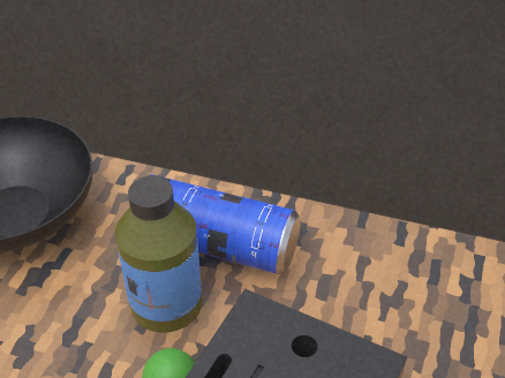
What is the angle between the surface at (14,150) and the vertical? ~50°.
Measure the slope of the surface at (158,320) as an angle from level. ~89°.
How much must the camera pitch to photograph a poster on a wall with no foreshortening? ~44°.
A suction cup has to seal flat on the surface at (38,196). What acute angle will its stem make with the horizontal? ~88°.
